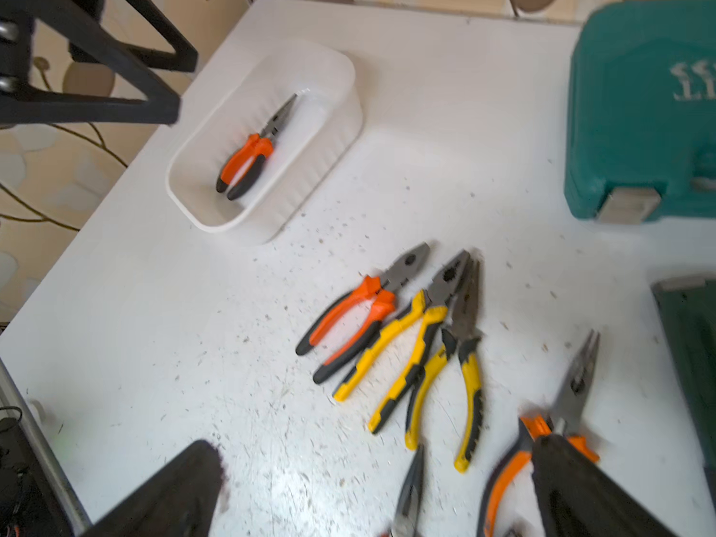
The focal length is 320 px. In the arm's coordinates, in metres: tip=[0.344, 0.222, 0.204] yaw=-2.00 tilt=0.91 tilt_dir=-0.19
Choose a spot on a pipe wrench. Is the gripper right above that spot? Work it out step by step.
Pipe wrench: at (695, 373)
Spot straight below the gripper: (439, 439)
Gap right in the picture: about 0.176 m
Gap up in the picture: about 0.040 m
Picture right, in the arm's axes = (cos(yaw), sin(yaw)) = (cos(-2.00), sin(-2.00)) = (-0.416, -0.909)
Picture up, in the arm's axes = (-sin(yaw), cos(yaw)) = (0.909, -0.416)
Move = gap right * picture right + gap up * picture up = 0.176 * (-0.416, -0.909) + 0.040 * (0.909, -0.416) = (-0.037, -0.177) m
Target = tip + move = (0.344, 0.222) + (-0.037, -0.177) = (0.307, 0.045) m
Length of the move = sqrt((-0.037)^2 + (-0.177)^2) = 0.181 m
Lined up (within 0.02 m)? 0.181 >= 0.02, so no
